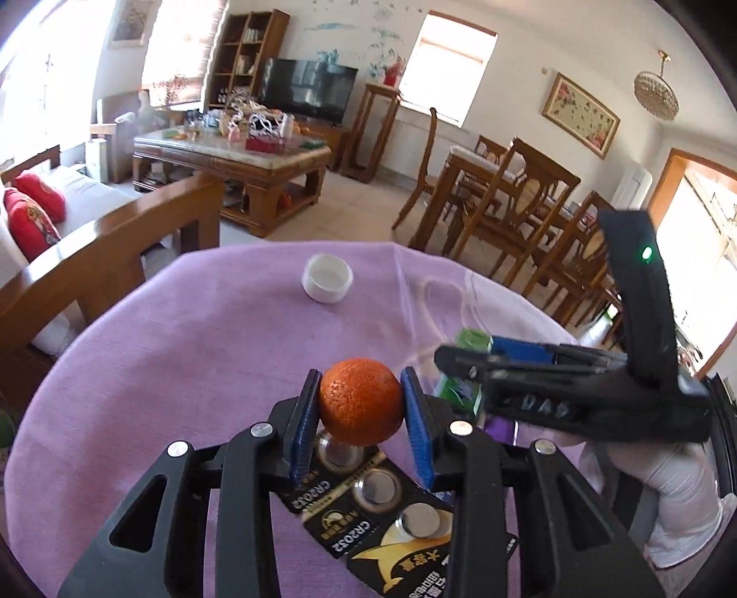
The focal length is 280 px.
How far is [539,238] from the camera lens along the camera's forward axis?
1348 mm

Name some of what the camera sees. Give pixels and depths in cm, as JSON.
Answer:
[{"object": "black coin-battery card", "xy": [392, 511], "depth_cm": 11.5}]

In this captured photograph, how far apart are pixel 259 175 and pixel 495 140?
266.9cm

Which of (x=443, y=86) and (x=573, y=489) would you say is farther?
(x=443, y=86)

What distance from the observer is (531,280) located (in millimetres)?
1556

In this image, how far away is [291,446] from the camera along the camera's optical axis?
0.238 ft

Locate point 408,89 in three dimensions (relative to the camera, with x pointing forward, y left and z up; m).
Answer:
(2.514, -0.531, 2.501)

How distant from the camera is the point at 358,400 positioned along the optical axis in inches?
4.00

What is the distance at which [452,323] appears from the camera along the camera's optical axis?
0.241m

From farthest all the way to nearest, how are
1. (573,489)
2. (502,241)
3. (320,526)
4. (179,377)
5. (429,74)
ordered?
1. (429,74)
2. (502,241)
3. (179,377)
4. (320,526)
5. (573,489)

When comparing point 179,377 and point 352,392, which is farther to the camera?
point 179,377

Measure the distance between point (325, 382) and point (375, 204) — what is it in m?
2.474

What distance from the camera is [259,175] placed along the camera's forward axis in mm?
1289

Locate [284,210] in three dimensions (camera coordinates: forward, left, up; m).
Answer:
(1.657, 0.481, 0.604)

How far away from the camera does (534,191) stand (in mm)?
1199

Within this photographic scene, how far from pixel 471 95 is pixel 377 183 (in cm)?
157.8

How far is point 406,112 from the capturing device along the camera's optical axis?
8.492 ft

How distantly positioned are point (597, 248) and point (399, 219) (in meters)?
1.434
